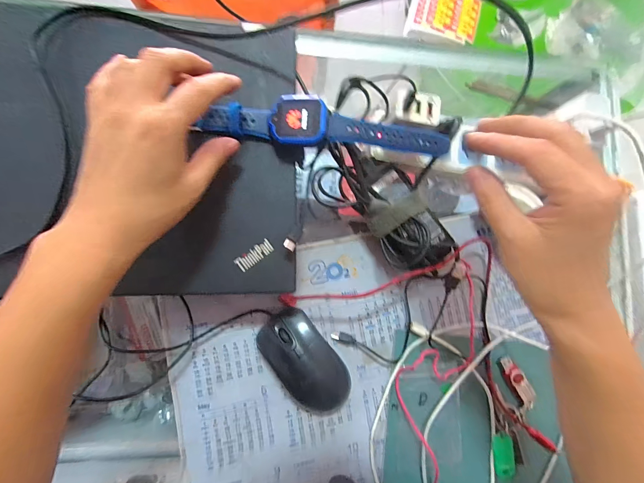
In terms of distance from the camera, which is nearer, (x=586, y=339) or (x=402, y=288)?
(x=586, y=339)

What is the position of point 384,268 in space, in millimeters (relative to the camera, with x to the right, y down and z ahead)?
(67, 29, 328)

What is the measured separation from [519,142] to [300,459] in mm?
333

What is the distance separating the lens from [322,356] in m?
0.29

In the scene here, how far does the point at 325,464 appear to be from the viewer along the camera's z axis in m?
0.31

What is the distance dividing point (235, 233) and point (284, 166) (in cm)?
7.0

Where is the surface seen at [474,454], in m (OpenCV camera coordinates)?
(0.164, 0.229, 0.327)

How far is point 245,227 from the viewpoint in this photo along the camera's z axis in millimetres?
255

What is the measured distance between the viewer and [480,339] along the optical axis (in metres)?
0.33

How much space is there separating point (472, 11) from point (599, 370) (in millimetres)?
714

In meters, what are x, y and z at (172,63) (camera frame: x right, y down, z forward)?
(-0.094, -0.112, 0.191)

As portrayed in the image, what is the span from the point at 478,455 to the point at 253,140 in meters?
0.39

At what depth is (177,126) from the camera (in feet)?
0.58

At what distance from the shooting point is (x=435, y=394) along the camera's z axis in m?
0.32

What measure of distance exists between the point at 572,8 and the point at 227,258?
0.91 metres

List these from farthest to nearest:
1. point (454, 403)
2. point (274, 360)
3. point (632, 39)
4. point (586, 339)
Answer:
point (632, 39)
point (454, 403)
point (274, 360)
point (586, 339)

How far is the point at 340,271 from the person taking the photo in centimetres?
32.4

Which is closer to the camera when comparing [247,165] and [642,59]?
[247,165]

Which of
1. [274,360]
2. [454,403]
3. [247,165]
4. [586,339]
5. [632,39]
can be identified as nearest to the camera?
[586,339]

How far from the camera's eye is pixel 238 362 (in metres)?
0.30

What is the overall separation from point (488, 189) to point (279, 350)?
0.722 ft

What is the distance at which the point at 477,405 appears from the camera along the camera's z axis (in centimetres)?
32.7

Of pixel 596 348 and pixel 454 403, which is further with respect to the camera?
pixel 454 403
